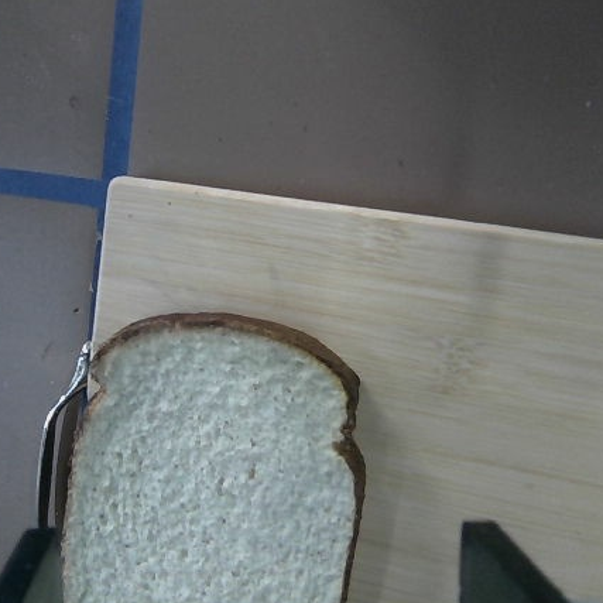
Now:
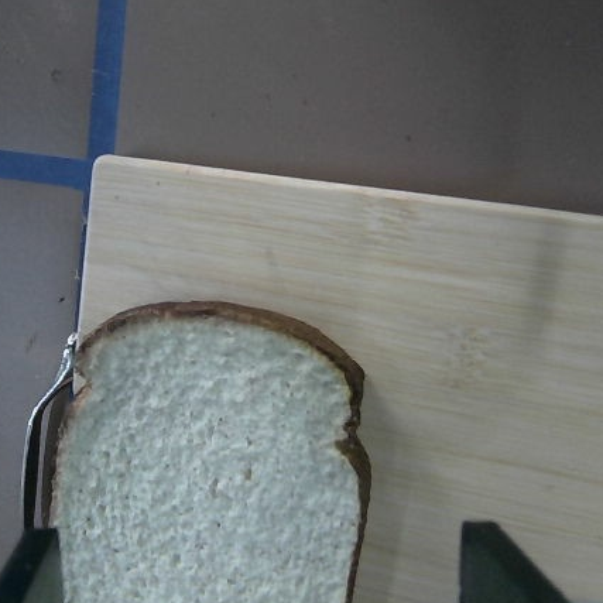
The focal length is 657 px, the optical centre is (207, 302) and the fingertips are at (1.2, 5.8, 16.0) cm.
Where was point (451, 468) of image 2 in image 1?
[439, 467]
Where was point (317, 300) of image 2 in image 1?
[316, 312]
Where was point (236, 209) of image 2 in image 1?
[241, 228]
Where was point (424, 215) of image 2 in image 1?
[414, 234]
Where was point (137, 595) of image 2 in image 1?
[147, 587]
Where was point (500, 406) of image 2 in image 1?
[484, 410]
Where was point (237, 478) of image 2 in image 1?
[242, 477]
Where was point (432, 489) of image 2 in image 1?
[422, 487]
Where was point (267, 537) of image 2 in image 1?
[269, 533]
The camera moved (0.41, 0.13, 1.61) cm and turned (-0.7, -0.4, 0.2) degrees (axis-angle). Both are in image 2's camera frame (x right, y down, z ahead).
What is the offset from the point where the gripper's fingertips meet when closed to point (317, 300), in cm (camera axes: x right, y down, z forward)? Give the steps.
In image 1: (316, 312)
Lens distortion: small
With the camera's turn undone = (316, 312) rotated by (0.7, 0.4, -0.2) degrees = (321, 304)
Parallax in x = 321 − 317 = 4 px, too small to triangulate
Estimated depth ≈ 20.1 cm
Right of the camera = (x − centre x) × depth / focal length = (317 − 207) × 20.1 / 657 = 3.4 cm
Down from the camera = (y − centre y) × depth / focal length = (300 − 302) × 20.1 / 657 = -0.1 cm
From the fingertips = (right, down, depth) − fingertips = (3.4, -0.1, 20.1) − (1.2, 5.8, 16.0) = (2.2, -5.9, 4.1) cm
Would closing now pinch that exact spot? no
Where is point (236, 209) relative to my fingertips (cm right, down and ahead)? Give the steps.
In image 1: (241, 228)
Lens distortion: small
With the camera's turn undone = (241, 228) rotated by (0.7, 0.4, -0.2) degrees = (245, 220)
Parallax in y = 220 − 209 = 11 px
Pixels from centre = 220 − 302 = -82 px
Depth = (focal length × move down − pixels from centre × move ahead) / parallax = (657 × 0.13 − (-82) × 1.61) / 11 = (85.41 − (-132.02)) / 11 = 217.43 / 11 = 19.8 cm
Right of the camera = (x − centre x) × depth / focal length = (236 − 207) × 19.8 / 657 = 0.9 cm
Down from the camera = (y − centre y) × depth / focal length = (209 − 302) × 19.8 / 657 = -2.8 cm
From the fingertips = (right, down, depth) − fingertips = (0.9, -2.8, 19.8) − (1.2, 5.8, 16.0) = (-0.3, -8.6, 3.8) cm
Would closing now pinch that exact spot? no
